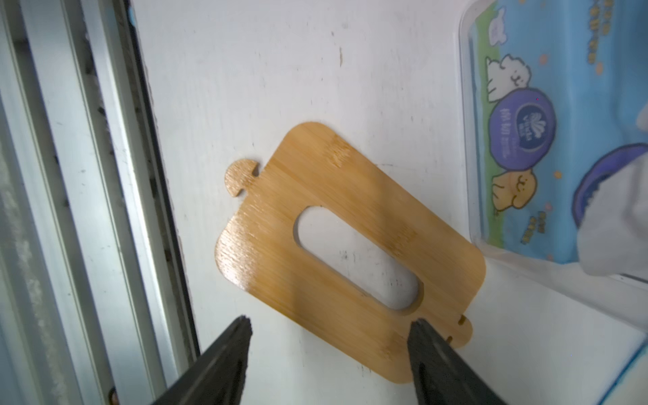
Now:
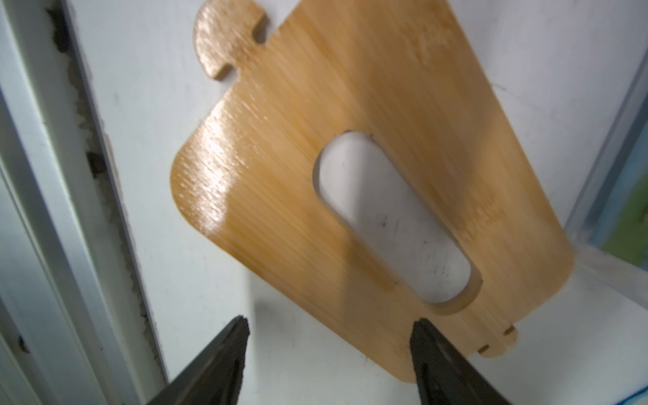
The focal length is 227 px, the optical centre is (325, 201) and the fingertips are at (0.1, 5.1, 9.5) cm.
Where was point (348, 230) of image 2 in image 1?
[323, 265]
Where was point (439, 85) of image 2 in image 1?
[350, 174]
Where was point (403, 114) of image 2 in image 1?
[336, 191]
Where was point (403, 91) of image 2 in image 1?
[332, 181]
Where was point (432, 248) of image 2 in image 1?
[383, 267]
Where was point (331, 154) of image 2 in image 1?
[302, 220]
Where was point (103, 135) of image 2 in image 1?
[177, 237]
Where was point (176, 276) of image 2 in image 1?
[218, 320]
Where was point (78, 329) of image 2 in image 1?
[153, 376]
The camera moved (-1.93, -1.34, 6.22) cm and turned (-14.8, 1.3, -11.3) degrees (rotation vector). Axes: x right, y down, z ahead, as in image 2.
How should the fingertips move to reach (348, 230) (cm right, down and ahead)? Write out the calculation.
In image 1: (323, 265)
Lens distortion: small
Corrected for the turn = (323, 265) rotated by (14.8, -1.3, 11.3) degrees = (312, 203)
Parallax in x = 312 - 348 = -36 px
Pixels from centre = 312 - 325 = -13 px
Depth = (focal length × move right - pixels from centre × move ahead) / parallax = (227 × (-1.93) - (-13) × 6.22) / (-36) = (-438.11 - (-80.86)) / (-36) = -357.25 / (-36) = 9.9 cm
Right of the camera = (x - centre x) × depth / focal length = (348 - 325) × 9.9 / 227 = 1.0 cm
Down from the camera = (y - centre y) × depth / focal length = (230 - 201) × 9.9 / 227 = 1.3 cm
Offset = (right, down, depth) - fingertips = (1.0, 1.3, 9.9) - (0.1, 5.1, 9.5) = (0.9, -3.8, 0.4) cm
If I closed now, would that point be between the fingertips? no
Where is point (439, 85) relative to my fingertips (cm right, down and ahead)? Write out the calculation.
In image 1: (350, 174)
Lens distortion: small
Corrected for the turn = (350, 174) rotated by (14.8, -1.3, 11.3) degrees = (357, 117)
Parallax in x = 357 - 439 = -82 px
Pixels from centre = 357 - 325 = 32 px
Depth = (focal length × move right - pixels from centre × move ahead) / parallax = (227 × (-1.93) - 32 × 6.22) / (-82) = (-438.11 - 199.04) / (-82) = -637.15 / (-82) = 7.8 cm
Right of the camera ≈ 3.9 cm
Down from the camera ≈ -3.7 cm
Offset = (right, down, depth) - fingertips = (3.9, -3.7, 7.8) - (0.1, 5.1, 9.5) = (3.8, -8.8, -1.7) cm
If I closed now, would that point be between the fingertips? no
